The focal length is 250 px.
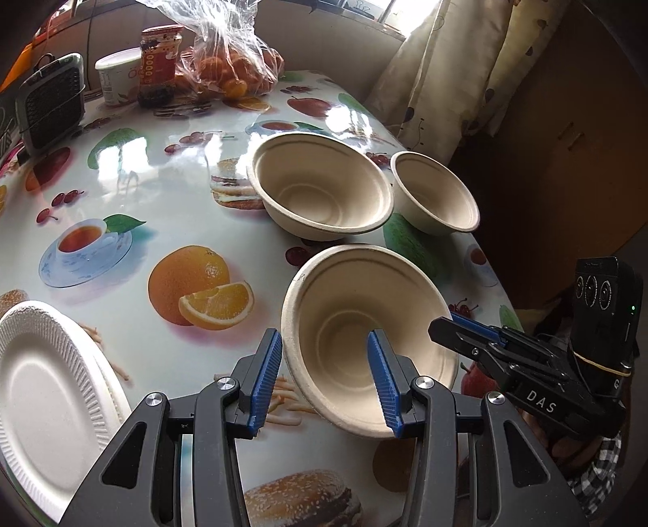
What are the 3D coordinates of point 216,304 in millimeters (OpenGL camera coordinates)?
(-76, -23, -166)

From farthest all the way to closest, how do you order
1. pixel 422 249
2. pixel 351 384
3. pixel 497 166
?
pixel 497 166, pixel 422 249, pixel 351 384

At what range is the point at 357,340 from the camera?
186 mm

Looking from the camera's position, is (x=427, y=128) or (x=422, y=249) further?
(x=427, y=128)

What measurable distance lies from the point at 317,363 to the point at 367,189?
0.543 feet

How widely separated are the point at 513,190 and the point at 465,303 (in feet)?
2.540

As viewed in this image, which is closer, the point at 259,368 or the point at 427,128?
the point at 259,368

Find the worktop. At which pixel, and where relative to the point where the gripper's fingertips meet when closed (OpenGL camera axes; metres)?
(170, 194), offset (-0.142, 0.108, -0.064)

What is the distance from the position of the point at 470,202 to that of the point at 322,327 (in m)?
0.256

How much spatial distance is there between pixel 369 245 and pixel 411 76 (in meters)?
0.666

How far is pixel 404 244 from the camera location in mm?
267

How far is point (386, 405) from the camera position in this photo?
79 millimetres

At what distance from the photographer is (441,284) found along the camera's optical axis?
257mm

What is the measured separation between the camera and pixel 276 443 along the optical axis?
13.4cm

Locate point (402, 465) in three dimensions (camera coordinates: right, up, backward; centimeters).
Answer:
(6.4, -15.3, -14.7)

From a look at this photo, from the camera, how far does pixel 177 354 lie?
13.9cm

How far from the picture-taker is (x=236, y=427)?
63 mm

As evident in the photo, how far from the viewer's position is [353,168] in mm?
239
